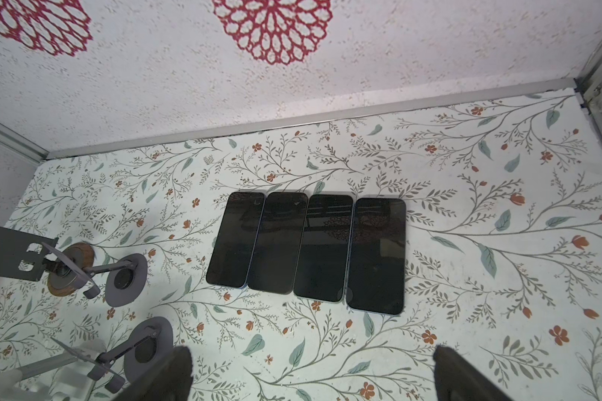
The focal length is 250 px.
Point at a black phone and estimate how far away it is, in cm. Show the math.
Position in the image: (319, 282)
Edges: (316, 299), (333, 194)
Span in pixels = sqrt((333 - 316)^2 + (299 - 194)^2) = 106 px
Actual span ≈ 14.5 cm
Distance from the camera = focal length * actual span / span in pixels = 250 * 14.5 / 106 = 34.2 cm
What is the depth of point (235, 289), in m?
0.374
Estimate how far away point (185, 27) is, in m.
0.383
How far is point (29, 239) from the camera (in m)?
0.409
